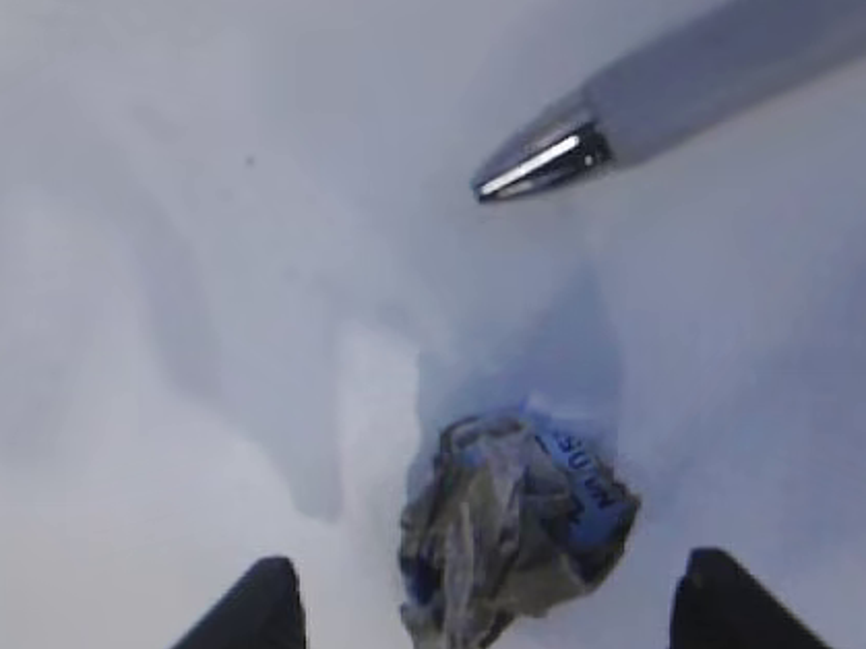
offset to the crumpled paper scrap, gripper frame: Right by 0.4 centimeters, up by 0.2 centimeters, forward by 0.6 centimeters.
